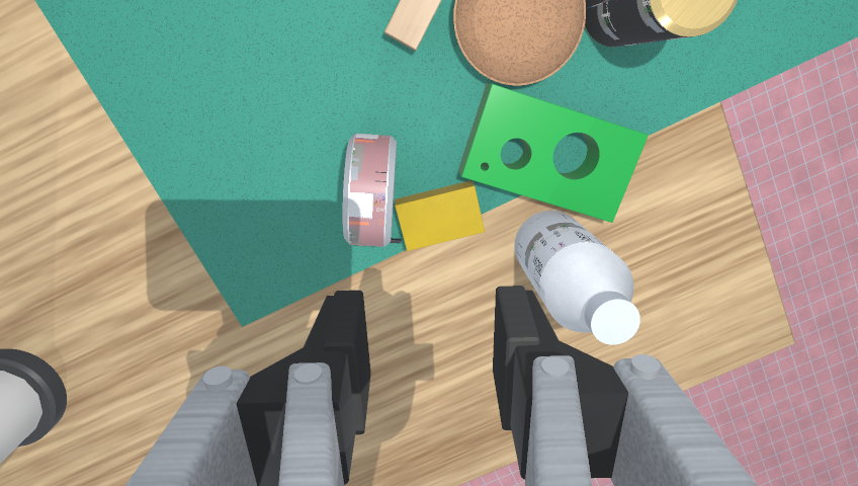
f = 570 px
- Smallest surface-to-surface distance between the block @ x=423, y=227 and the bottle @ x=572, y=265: 3.3 centimetres
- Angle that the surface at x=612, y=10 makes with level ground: 90°
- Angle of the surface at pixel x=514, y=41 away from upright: 90°
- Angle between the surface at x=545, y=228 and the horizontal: 90°
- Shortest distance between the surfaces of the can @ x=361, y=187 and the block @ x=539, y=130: 5.3 centimetres
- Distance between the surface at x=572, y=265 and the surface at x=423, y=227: 13.6 centimetres
